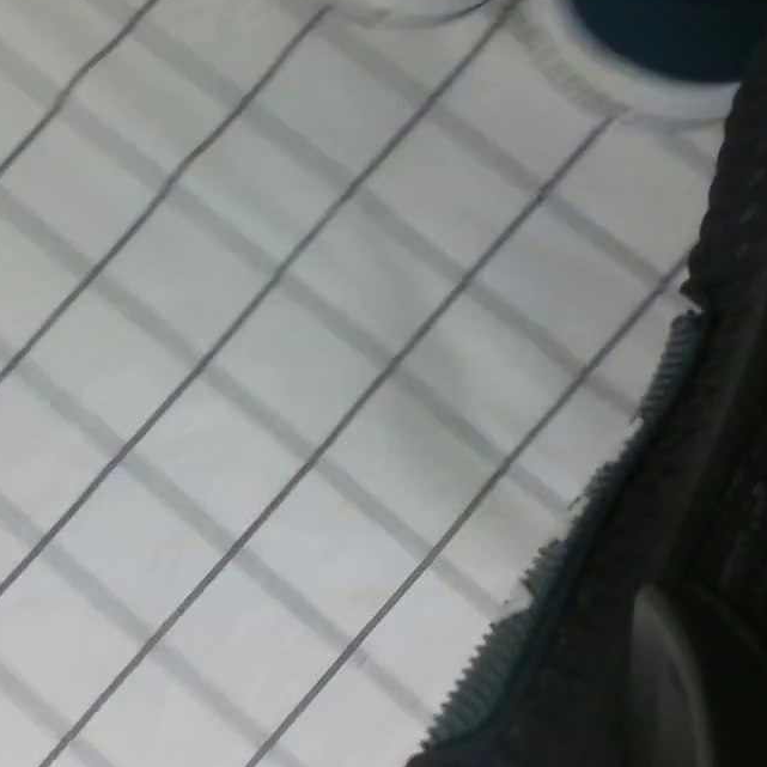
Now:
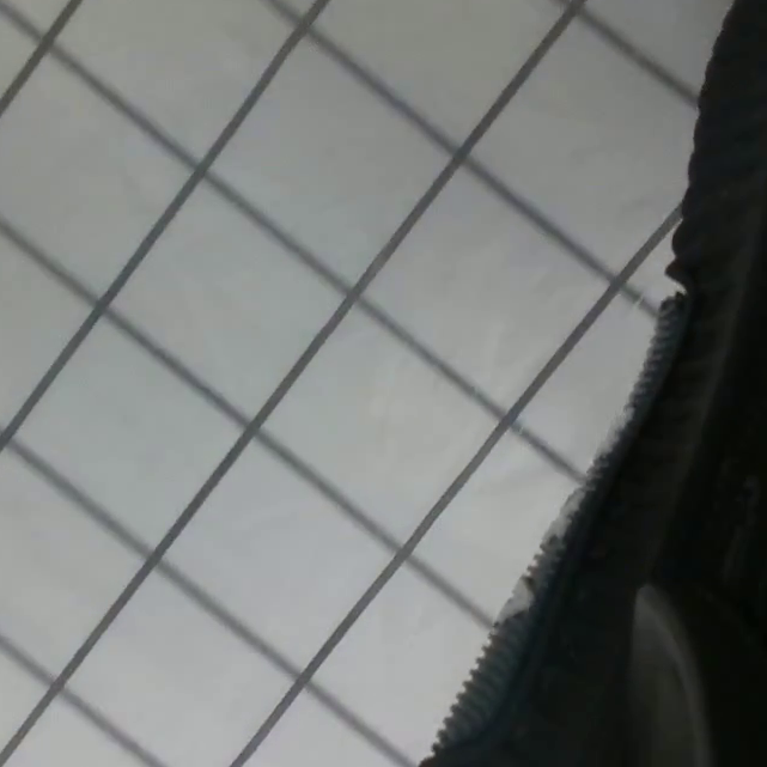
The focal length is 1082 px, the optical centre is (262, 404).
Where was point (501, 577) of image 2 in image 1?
out of view
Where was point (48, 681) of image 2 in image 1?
out of view
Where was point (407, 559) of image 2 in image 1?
out of view
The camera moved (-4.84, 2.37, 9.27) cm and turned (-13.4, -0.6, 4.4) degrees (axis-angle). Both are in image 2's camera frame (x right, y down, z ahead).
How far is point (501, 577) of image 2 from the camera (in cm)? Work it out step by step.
Match in image 1: out of view, so can't triangulate
Estimated depth ≈ 26.4 cm
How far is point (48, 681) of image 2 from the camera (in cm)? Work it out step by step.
Match in image 1: out of view, so can't triangulate
Estimated depth ≈ 27.7 cm
